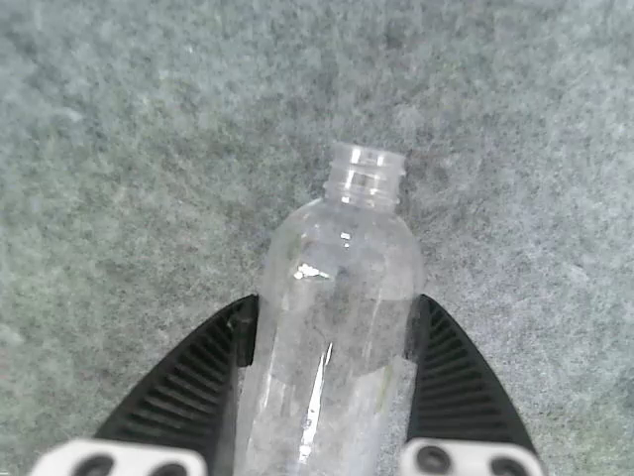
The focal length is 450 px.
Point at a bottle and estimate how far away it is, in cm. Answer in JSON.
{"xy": [327, 377], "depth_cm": 13.7}
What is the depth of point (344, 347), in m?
0.14
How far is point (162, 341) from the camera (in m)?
0.14
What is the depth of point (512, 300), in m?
0.16
